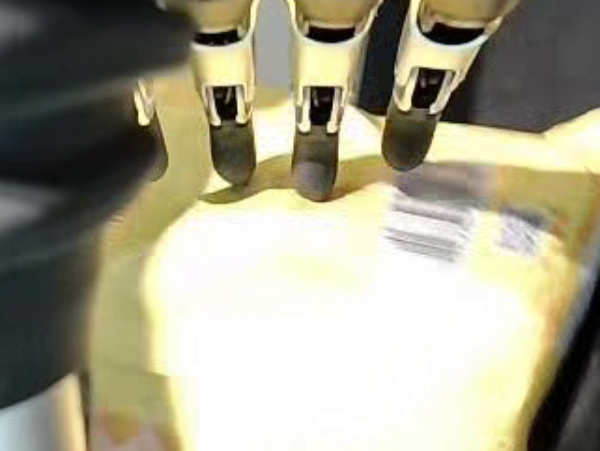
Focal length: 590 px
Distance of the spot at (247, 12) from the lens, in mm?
131 mm
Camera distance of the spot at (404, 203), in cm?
20.0 cm
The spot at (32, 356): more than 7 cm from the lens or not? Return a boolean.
false
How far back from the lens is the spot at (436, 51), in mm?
132 mm
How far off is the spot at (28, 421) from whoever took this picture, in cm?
6.0 cm
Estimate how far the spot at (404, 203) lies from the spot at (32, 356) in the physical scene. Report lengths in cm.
15.6 cm
